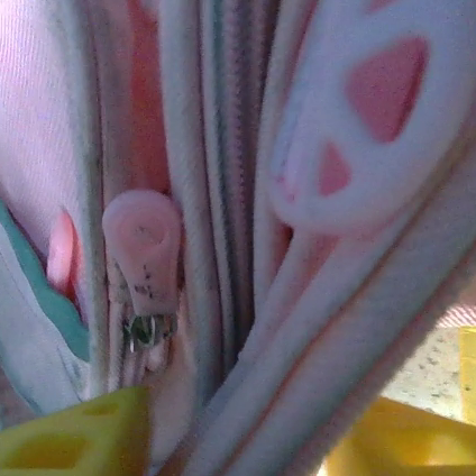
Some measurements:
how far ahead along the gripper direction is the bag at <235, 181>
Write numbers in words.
One centimetre.

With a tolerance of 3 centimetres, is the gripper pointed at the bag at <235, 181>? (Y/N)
N.

